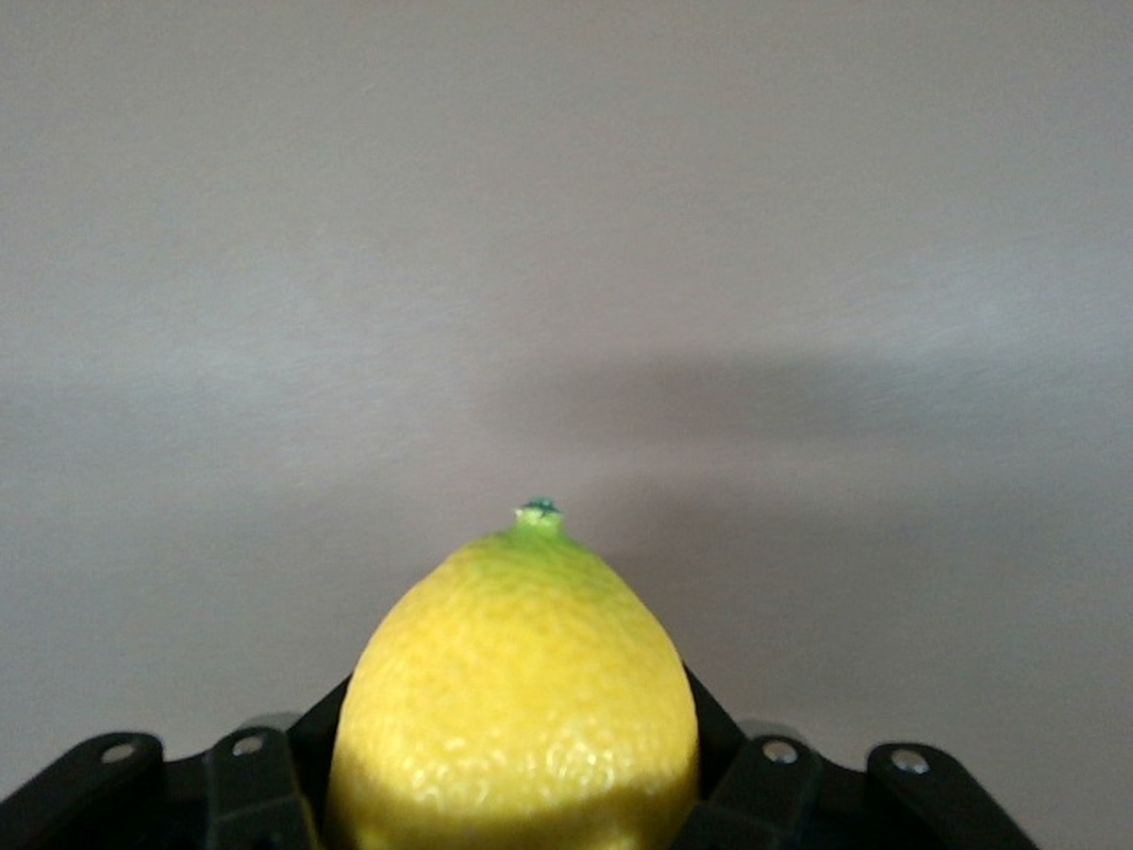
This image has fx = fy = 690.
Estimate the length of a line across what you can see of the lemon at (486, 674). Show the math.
Real size ~ 5.5 cm
Edge pixels: (354, 674), (685, 674)
Size in the image = 685 - 354 = 331 px
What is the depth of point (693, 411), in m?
0.24
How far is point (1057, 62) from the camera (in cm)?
23.3
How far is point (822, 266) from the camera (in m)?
0.24
